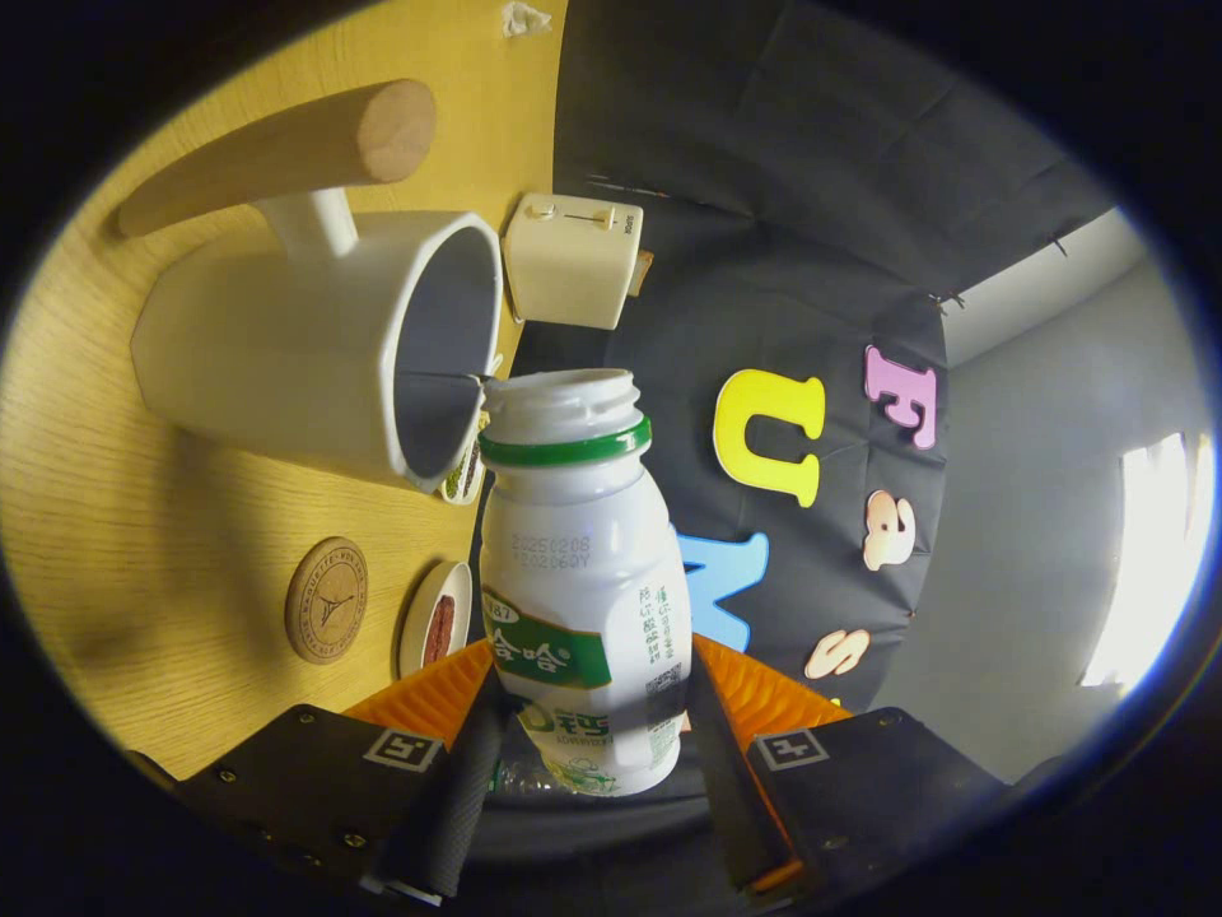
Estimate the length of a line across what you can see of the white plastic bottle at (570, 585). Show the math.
Physical size ~ 5.0 cm
Opposite edges: (481, 597), (683, 571)
Size in pixels = sqrt((683 - 481)**2 + (597 - 571)**2) = 204 px
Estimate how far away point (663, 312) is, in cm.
100.7
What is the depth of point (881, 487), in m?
1.052
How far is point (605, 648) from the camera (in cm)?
8.9
